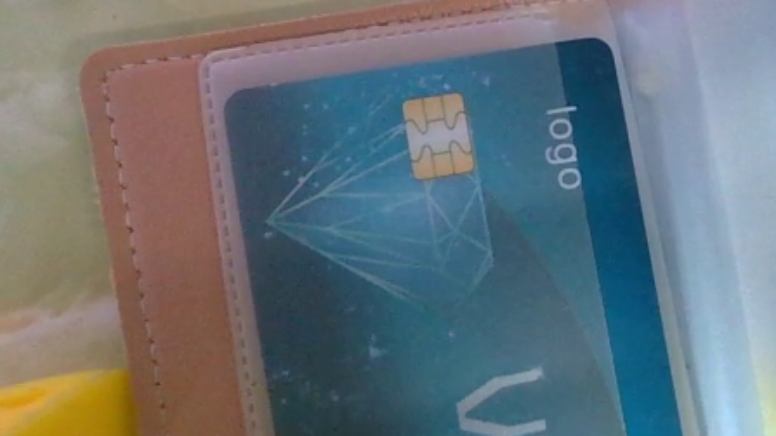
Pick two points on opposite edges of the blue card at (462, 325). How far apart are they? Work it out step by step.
Real size ≈ 5.4 cm
Edge pixels: (263, 358), (655, 294)
Apparent size = √((655 − 263)² + (358 − 294)²) = 397 px
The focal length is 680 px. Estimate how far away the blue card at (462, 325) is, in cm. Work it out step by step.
Distance = focal length × real size / apparent size = 680 × 5.4 / 397 = 9.2 cm
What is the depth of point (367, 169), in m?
0.092
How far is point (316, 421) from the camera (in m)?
0.089
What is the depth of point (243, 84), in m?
0.092
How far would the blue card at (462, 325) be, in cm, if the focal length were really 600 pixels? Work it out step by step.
Distance = focal length × real size / apparent size = 600 × 5.4 / 397 = 8.2 cm
